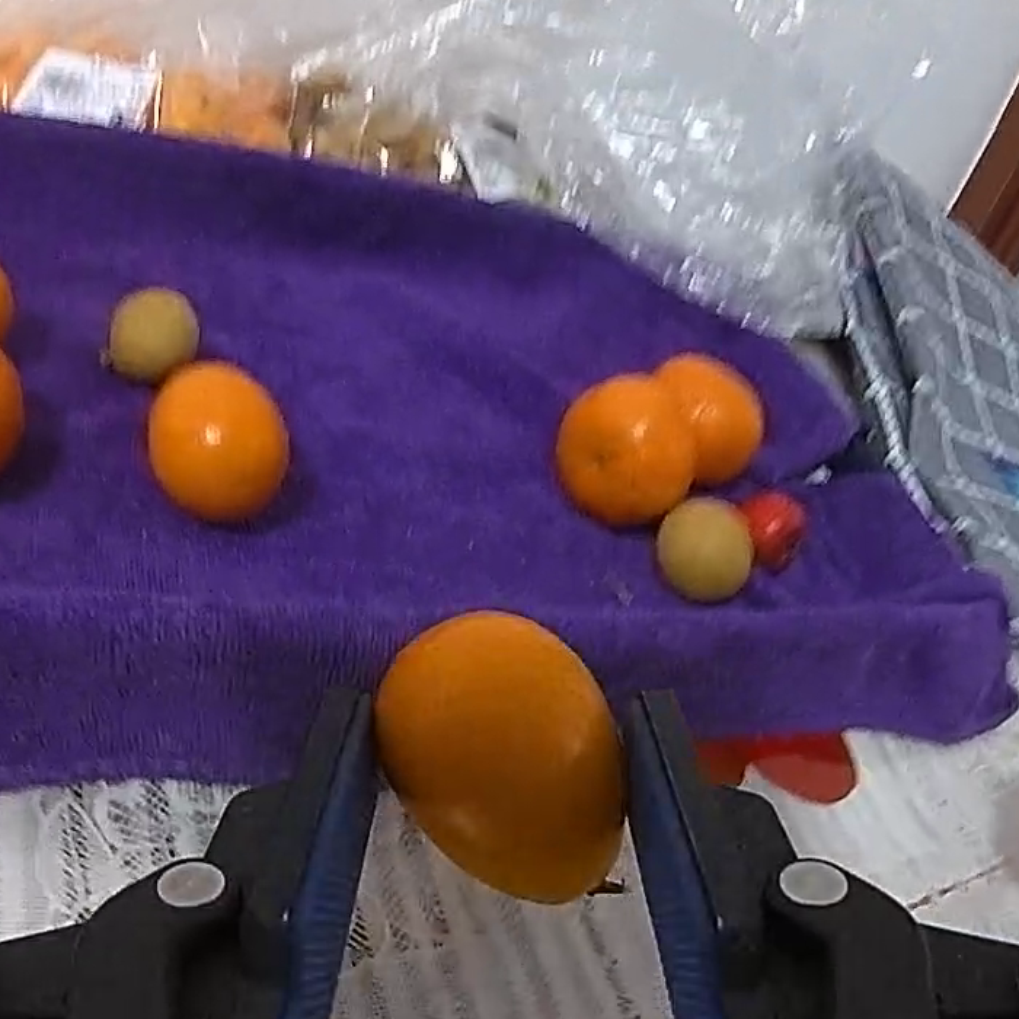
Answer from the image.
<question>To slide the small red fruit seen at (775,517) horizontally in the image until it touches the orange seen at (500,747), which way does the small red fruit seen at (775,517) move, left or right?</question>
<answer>Left</answer>
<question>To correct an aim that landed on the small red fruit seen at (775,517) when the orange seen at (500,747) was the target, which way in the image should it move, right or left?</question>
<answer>Left</answer>
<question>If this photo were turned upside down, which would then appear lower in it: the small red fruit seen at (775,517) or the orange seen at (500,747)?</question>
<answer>The small red fruit</answer>
